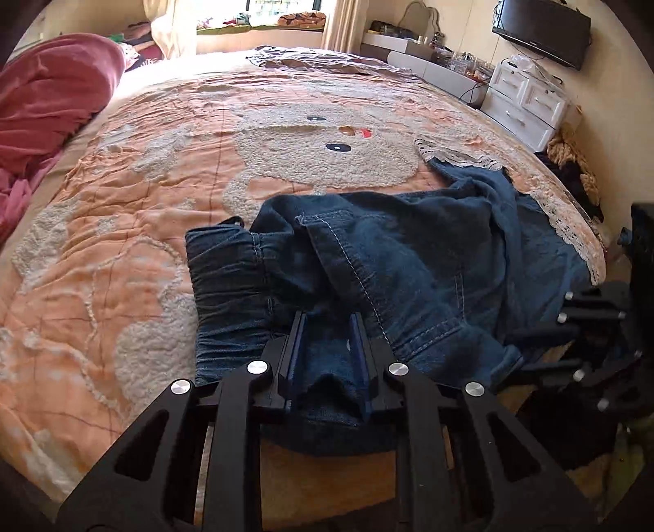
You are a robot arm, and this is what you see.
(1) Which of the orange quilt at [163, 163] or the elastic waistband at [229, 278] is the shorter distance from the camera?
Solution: The elastic waistband, I think.
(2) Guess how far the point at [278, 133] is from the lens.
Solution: About 30.7 cm.
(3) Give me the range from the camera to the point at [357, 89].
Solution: I'd estimate 55.2 cm.
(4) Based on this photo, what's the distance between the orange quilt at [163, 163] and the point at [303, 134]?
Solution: Estimated: 18.9 cm.
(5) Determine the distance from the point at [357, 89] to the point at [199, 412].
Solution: About 71.3 cm, straight-line.
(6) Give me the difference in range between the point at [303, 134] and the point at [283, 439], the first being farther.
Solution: It's 23.1 cm deeper.
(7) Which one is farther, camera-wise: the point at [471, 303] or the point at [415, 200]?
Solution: The point at [415, 200] lies farther out.
